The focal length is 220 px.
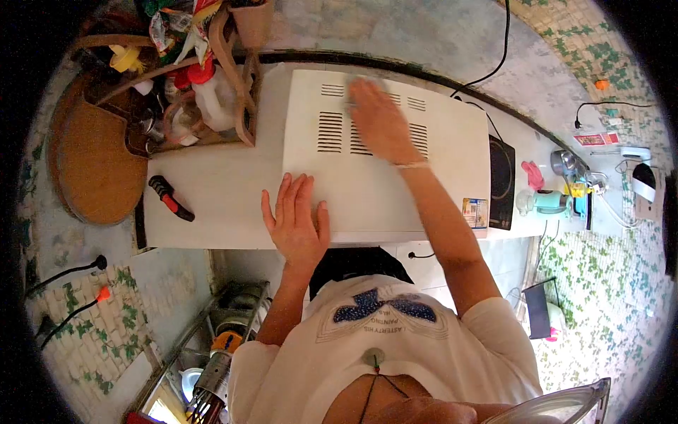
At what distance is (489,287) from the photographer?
0.270 metres

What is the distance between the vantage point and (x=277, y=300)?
1.152ft

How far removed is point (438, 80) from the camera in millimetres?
612

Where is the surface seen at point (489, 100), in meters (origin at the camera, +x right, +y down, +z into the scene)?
(0.608, -0.539, 0.678)

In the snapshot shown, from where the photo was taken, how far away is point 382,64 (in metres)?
0.566

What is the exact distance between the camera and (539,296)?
1.426 meters

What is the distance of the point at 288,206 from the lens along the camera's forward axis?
305 millimetres

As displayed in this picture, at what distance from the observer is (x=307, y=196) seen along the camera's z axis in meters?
0.310

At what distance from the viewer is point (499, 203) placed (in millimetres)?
699

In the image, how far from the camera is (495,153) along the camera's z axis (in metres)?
0.698

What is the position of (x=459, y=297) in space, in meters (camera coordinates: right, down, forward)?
(0.169, 0.109, 0.285)

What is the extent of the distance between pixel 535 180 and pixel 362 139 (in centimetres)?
103.1

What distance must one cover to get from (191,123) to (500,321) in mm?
816

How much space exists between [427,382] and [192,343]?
928mm

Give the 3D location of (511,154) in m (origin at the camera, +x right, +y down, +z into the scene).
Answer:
(0.704, -0.304, 0.704)

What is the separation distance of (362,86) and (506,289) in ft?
8.583
